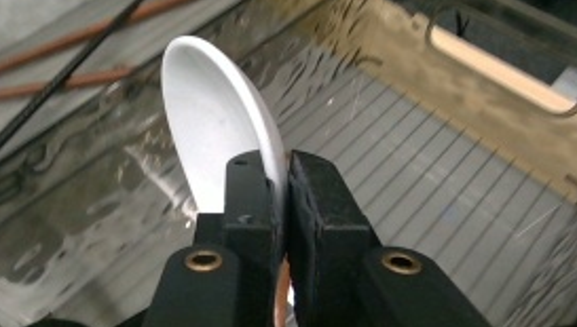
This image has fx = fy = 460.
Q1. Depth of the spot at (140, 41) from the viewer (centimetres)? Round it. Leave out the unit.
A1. 30

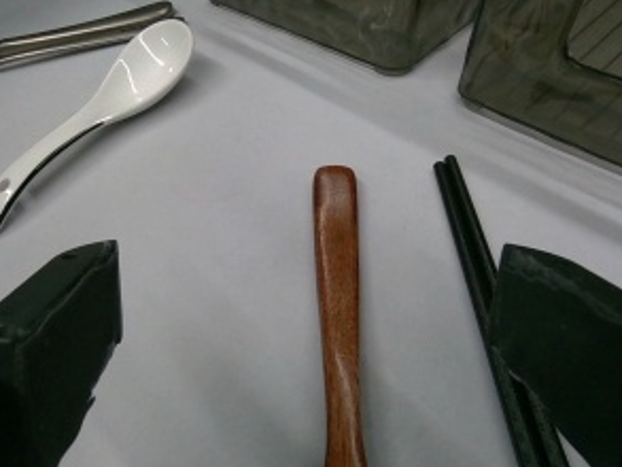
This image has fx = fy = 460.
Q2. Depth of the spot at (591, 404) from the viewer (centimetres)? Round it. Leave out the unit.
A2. 7

